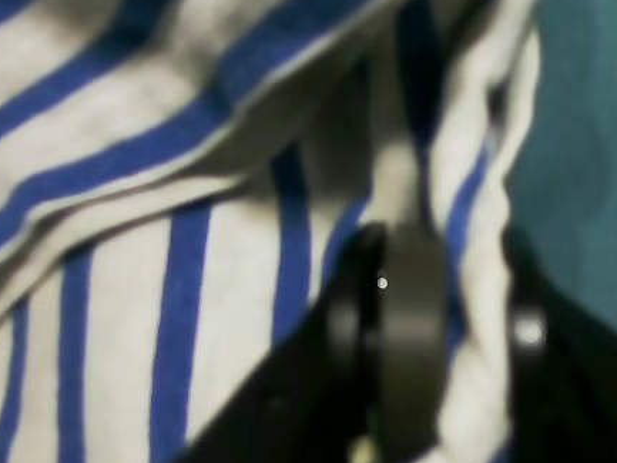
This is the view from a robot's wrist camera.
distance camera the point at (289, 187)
Approximately 119 mm
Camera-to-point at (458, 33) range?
Approximately 103 mm
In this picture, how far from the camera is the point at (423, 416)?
Approximately 90 mm
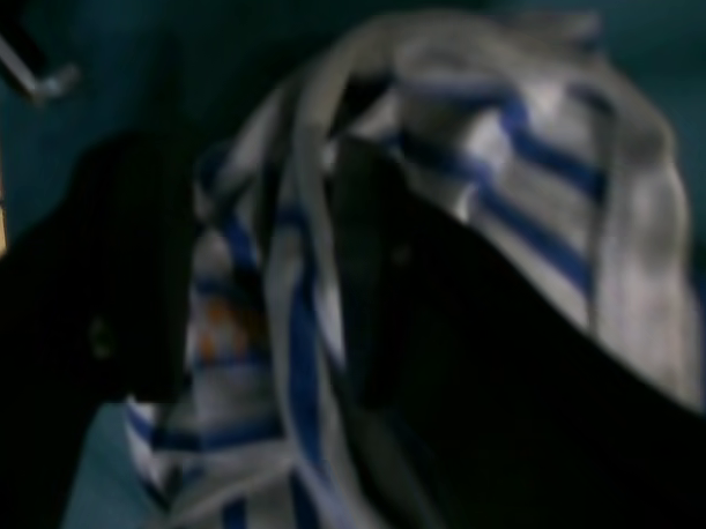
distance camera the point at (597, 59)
Approximately 169 mm
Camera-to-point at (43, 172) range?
Approximately 264 mm
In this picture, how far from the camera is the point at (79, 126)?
Approximately 255 mm
